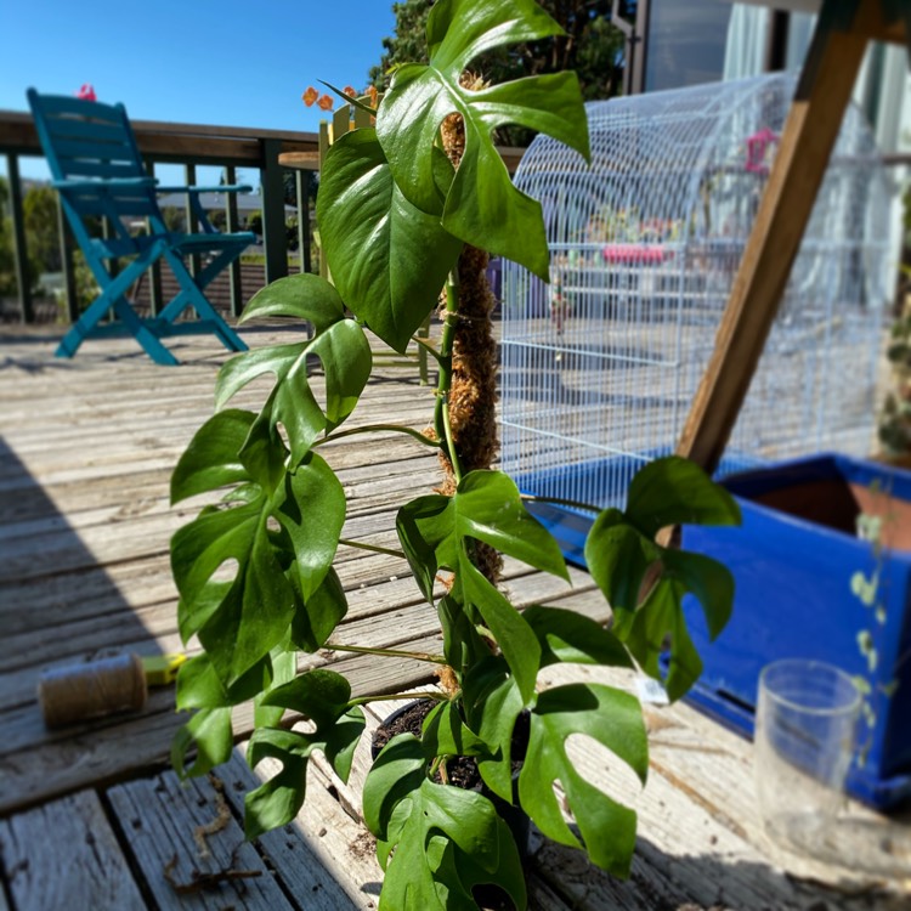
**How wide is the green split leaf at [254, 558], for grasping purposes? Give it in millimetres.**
Somewhere near 116 millimeters.

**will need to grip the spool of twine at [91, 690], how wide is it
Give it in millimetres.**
About 52 millimeters.

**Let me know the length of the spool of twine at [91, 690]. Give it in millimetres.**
I'd say 103 millimeters.

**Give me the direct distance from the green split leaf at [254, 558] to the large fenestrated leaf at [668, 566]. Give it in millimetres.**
My estimate is 262 millimeters.

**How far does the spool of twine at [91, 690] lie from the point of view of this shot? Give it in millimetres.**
I'd estimate 1202 millimeters.

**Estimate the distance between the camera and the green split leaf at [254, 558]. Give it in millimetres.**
I'd estimate 815 millimeters.

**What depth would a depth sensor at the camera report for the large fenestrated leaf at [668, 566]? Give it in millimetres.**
799 millimeters from the camera.

